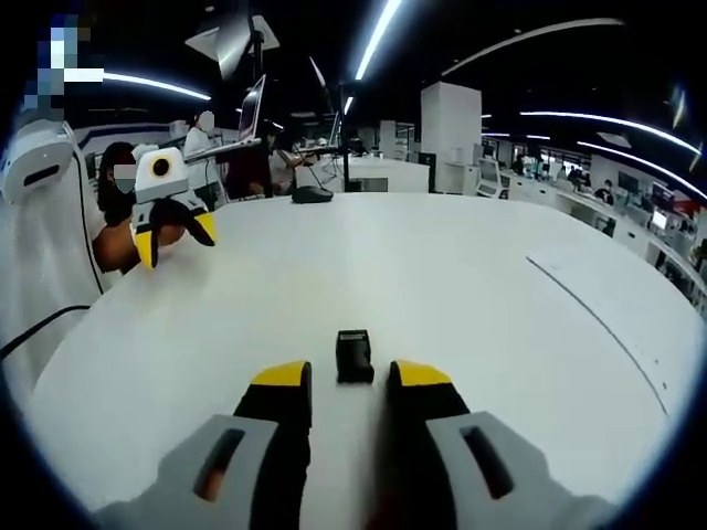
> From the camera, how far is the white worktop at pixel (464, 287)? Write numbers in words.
Twenty centimetres
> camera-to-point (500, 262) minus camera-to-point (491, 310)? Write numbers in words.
Eight centimetres
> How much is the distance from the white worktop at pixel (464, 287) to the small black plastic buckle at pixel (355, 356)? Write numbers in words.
Thirteen centimetres
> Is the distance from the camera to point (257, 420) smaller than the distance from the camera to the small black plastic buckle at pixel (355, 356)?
Yes
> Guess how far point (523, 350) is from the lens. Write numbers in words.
Twelve centimetres
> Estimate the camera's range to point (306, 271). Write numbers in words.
Twenty-four centimetres
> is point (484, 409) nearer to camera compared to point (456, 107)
Yes
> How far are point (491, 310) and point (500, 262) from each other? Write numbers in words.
Eleven centimetres
